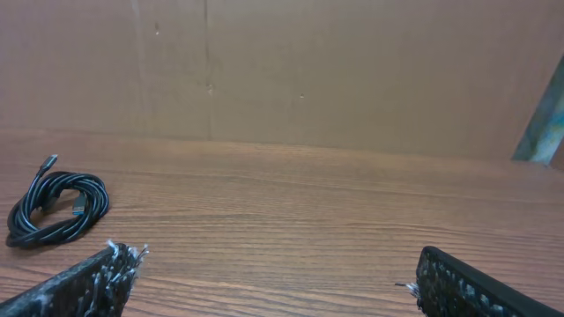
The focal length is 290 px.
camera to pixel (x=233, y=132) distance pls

About 63.1cm

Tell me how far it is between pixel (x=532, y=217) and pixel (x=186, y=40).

About 66.3cm

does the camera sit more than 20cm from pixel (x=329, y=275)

Yes

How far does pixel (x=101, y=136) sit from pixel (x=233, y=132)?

About 29.2cm

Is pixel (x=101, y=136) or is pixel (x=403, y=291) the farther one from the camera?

Pixel (x=101, y=136)

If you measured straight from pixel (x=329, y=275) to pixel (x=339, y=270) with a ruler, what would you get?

About 1.4cm

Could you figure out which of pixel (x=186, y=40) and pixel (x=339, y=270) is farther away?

Pixel (x=186, y=40)

